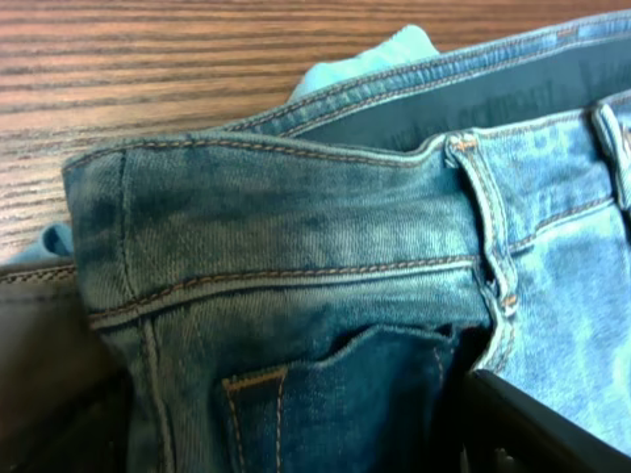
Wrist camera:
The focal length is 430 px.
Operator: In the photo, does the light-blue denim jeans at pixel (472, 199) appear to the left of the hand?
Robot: No
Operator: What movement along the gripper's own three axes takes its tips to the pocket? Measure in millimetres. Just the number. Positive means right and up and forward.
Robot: (7, 0, -6)
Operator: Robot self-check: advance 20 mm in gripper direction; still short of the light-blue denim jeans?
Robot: Yes
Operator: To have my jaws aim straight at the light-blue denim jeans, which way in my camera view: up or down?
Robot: up
